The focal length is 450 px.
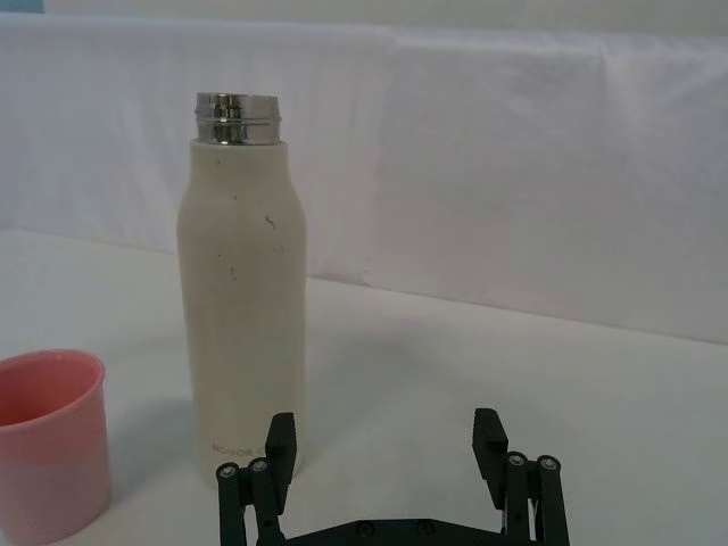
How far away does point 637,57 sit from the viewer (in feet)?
1.346

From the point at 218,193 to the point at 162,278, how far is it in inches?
17.21

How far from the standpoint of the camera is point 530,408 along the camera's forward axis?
0.356 meters

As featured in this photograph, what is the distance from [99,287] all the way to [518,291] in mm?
511

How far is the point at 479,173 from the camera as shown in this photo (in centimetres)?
47.7

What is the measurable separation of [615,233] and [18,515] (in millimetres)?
523

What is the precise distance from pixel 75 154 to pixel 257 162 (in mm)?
544

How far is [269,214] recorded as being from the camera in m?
0.210

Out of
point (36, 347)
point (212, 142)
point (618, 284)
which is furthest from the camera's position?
point (618, 284)

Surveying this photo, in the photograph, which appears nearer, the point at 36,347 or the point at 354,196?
the point at 36,347

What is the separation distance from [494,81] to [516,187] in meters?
0.109

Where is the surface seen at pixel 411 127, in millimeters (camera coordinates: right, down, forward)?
(47, -162, 476)

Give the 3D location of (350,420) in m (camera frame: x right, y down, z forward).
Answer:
(-0.012, 0.106, 0.339)

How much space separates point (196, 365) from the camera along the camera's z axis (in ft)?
0.796

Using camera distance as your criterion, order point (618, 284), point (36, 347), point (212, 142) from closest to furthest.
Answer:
point (212, 142), point (36, 347), point (618, 284)

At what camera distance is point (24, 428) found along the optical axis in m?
0.196

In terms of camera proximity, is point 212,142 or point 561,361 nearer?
point 212,142

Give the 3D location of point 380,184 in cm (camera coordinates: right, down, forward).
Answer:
(1.6, -10.8, 51.0)

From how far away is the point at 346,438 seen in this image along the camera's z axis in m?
0.320

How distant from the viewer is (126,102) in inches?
21.80

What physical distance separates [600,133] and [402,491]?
1.243ft

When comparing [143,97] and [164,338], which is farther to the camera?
[143,97]

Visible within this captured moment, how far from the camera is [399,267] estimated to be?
547 millimetres
